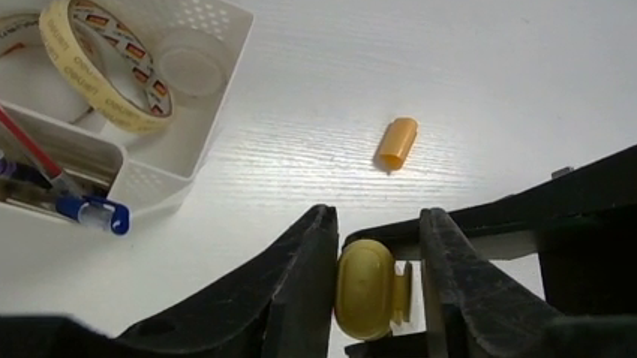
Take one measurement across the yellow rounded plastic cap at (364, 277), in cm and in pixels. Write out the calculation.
Physical size: about 2.3 cm
Endpoints: (361, 339), (366, 240)
Size in pixels = sqrt((366 - 361)^2 + (339 - 240)^2) = 99 px
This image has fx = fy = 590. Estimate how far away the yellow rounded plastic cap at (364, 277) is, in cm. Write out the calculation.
Depth = focal length * physical size / size in pixels = 590 * 2.3 / 99 = 13.7 cm
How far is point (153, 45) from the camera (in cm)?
41.0
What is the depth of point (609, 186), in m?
0.150
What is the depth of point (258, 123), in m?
0.462
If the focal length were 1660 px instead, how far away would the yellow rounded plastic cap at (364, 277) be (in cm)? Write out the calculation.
Depth = focal length * physical size / size in pixels = 1660 * 2.3 / 99 = 38.6 cm
